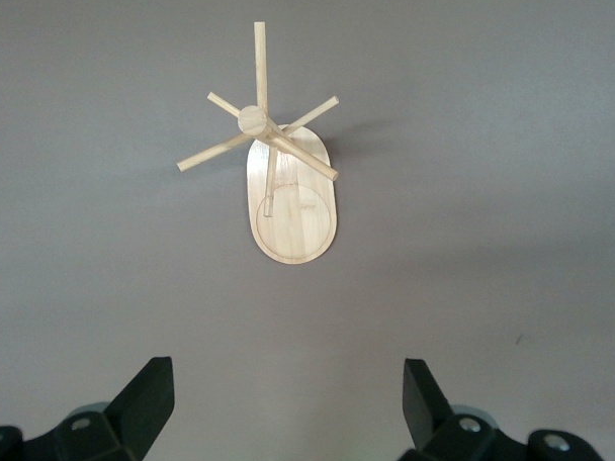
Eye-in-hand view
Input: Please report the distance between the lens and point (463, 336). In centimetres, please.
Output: It's 65 centimetres away.
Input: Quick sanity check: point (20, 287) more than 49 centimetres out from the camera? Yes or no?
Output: yes
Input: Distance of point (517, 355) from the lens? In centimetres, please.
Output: It's 65 centimetres away.
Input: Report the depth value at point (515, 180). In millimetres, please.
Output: 609 millimetres from the camera.
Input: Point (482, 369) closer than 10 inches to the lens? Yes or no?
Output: no
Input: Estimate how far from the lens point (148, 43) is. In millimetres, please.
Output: That's 603 millimetres.
